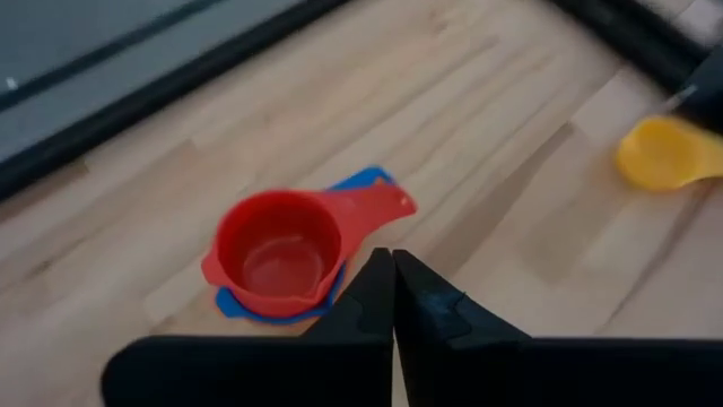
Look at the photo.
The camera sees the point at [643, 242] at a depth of 12.8 inches.
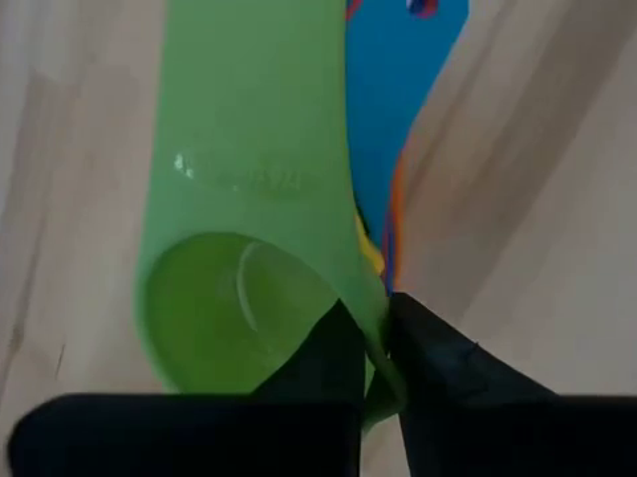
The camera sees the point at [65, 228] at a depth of 9.0 inches.
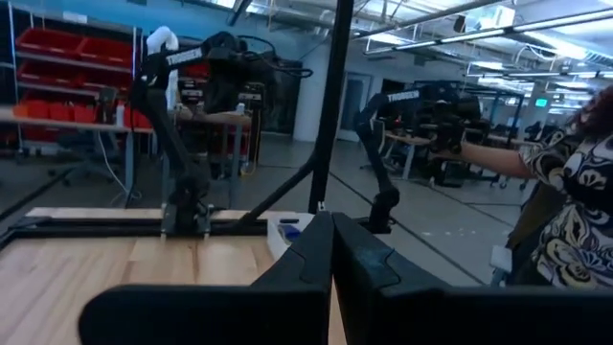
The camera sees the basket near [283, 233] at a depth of 30.0 inches.
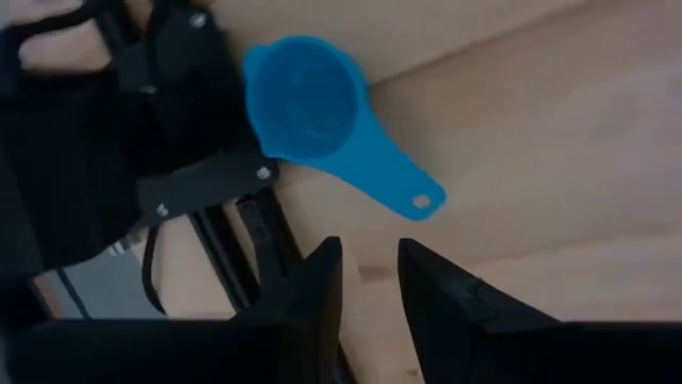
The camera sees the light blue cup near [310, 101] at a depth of 8.5 inches.
